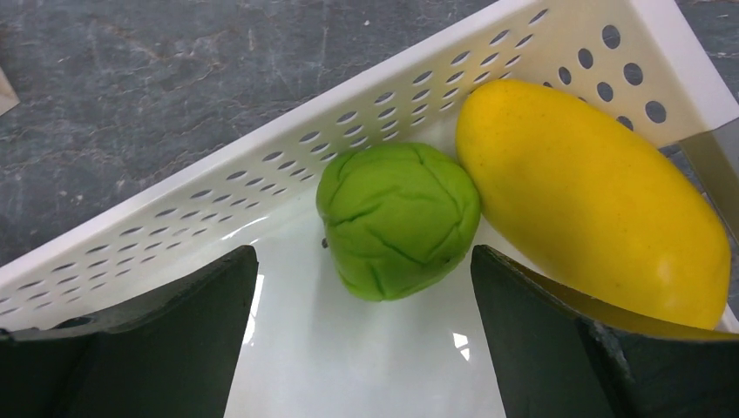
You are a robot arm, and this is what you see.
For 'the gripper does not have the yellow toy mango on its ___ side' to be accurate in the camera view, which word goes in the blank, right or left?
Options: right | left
left
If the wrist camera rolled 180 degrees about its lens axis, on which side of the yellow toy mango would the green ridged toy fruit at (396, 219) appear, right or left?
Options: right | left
right
